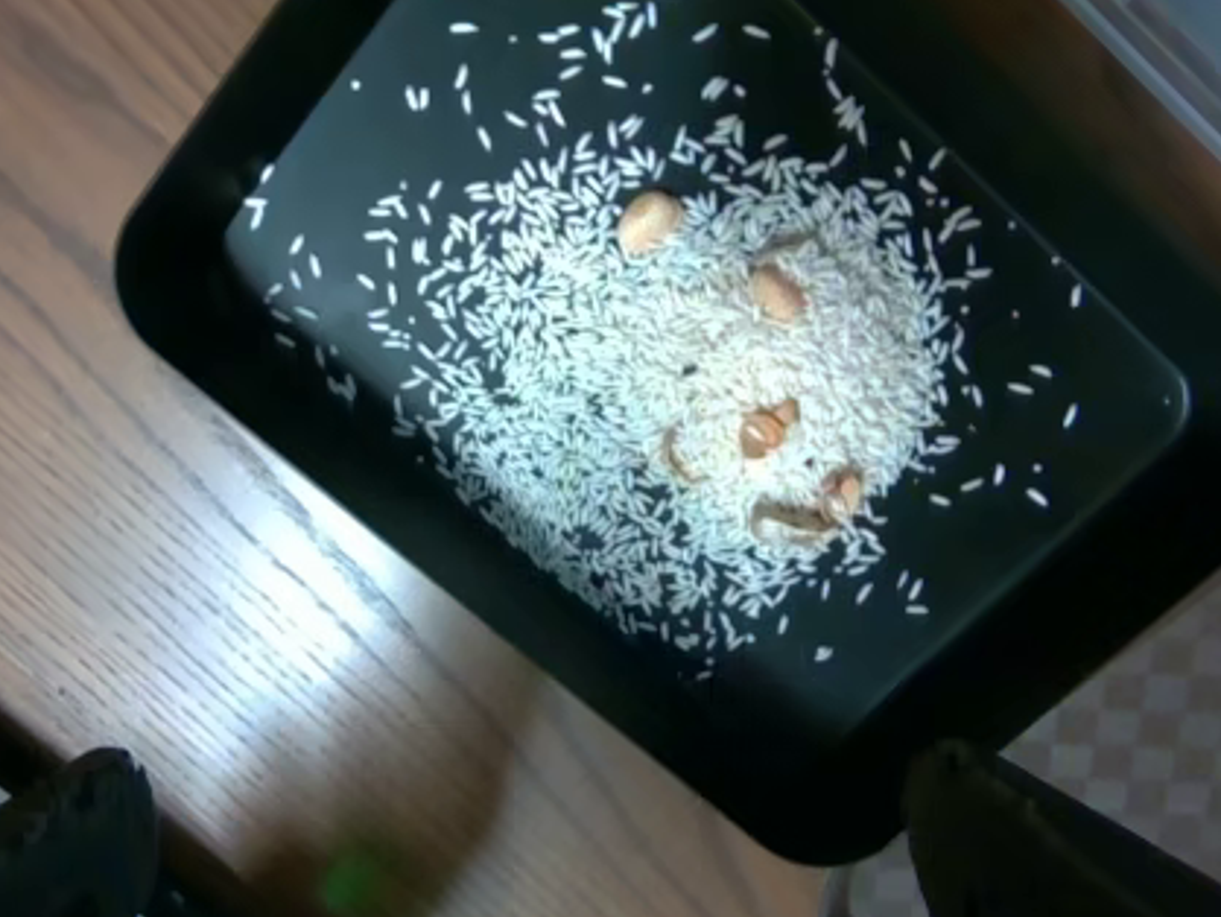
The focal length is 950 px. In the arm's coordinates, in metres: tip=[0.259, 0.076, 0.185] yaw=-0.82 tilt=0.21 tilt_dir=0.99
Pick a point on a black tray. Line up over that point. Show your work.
Black tray: pixel (1187, 459)
Spot straight below the gripper: (552, 414)
Gap right in the image ≈ 0.179 m
Gap up in the image ≈ -0.009 m
Image right, in the arm's axes = (cos(yaw), sin(yaw)) = (cos(-0.82), sin(-0.82)) = (0.682, -0.731)
Image up, in the arm's axes = (-sin(yaw), cos(yaw)) = (0.731, 0.682)
Move = gap right · image right + gap up · image up = 0.179 · (0.682, -0.731) + (-0.009) · (0.731, 0.682) = (0.115, -0.137) m
New position = tip + move = (0.259, 0.076) + (0.115, -0.137) = (0.374, -0.061) m
Length of the move = √(0.115² + (-0.137)²) = 0.179 m
Lined up already (within 0.02 m)? 0.179 ≥ 0.02, so no
